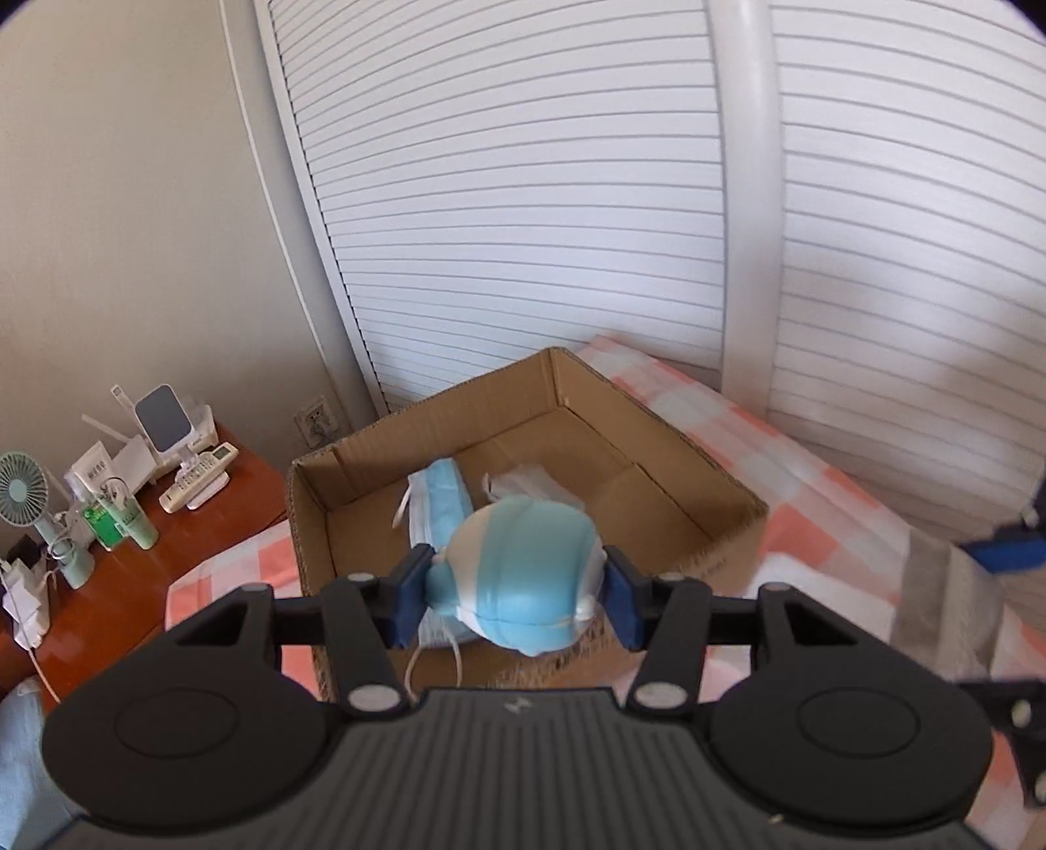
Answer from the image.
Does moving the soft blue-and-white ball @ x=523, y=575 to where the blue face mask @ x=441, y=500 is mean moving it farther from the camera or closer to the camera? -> farther
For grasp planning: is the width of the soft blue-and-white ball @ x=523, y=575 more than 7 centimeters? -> no
